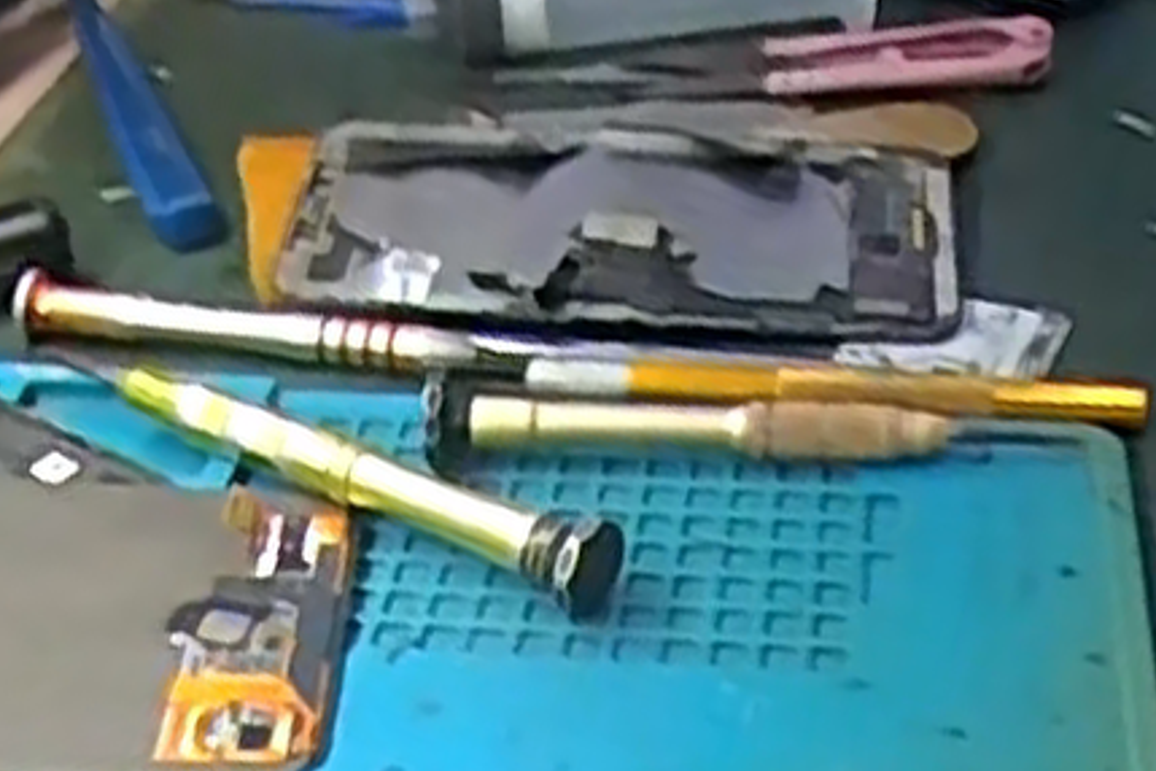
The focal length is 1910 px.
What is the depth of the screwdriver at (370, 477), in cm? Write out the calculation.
Edges: (62, 360), (625, 551)
Real span parallel to the image plane ≈ 10.4 cm
Span in the image = √((625 − 62)² + (551 − 360)²) = 595 px
Depth = focal length × real span ÷ span in the image = 1910 × 10.4 ÷ 595 = 33.4 cm
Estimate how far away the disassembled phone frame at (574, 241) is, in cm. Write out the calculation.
Edges: (288, 215), (957, 250)
Real span parallel to the image plane ≈ 14.3 cm
Span in the image = √((957 − 288)² + (250 − 215)²) = 670 px
Depth = focal length × real span ÷ span in the image = 1910 × 14.3 ÷ 670 = 40.8 cm
